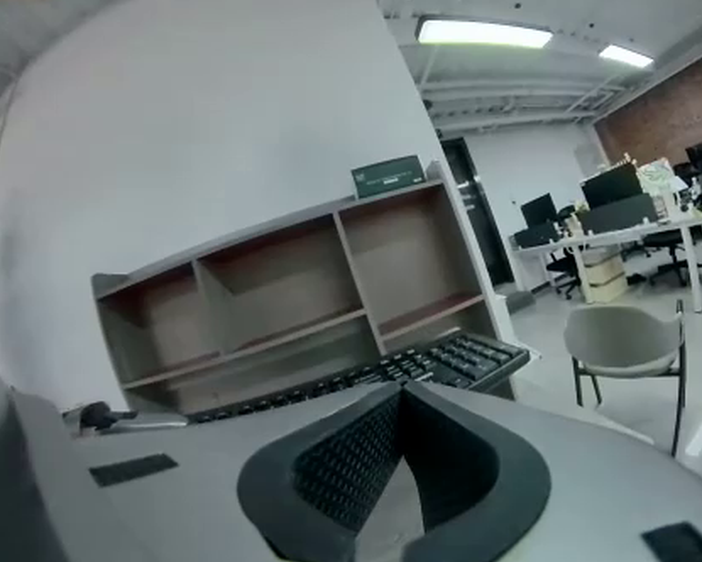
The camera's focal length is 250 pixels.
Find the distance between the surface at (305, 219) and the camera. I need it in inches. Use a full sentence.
The surface at (305, 219) lies at roughly 20.1 in from the camera.

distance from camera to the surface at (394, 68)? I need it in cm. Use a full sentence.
From the viewpoint of this photo, the surface at (394, 68) is 55.5 cm away.

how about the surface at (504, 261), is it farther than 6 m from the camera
nope

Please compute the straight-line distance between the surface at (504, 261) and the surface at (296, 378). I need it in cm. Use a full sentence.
The segment joining the surface at (504, 261) and the surface at (296, 378) has a length of 283.2 cm.

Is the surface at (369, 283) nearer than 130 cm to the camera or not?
yep

